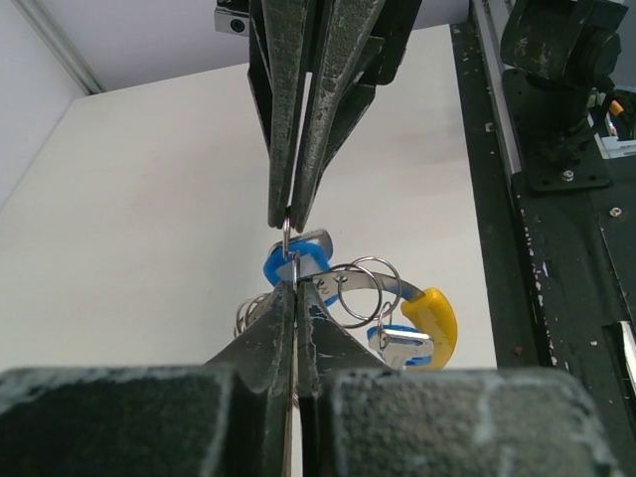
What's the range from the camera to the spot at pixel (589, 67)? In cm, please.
Somewhere near 36.6 cm.
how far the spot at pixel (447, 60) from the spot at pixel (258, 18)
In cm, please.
Roughly 51.1 cm in a straight line.
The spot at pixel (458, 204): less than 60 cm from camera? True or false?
True.
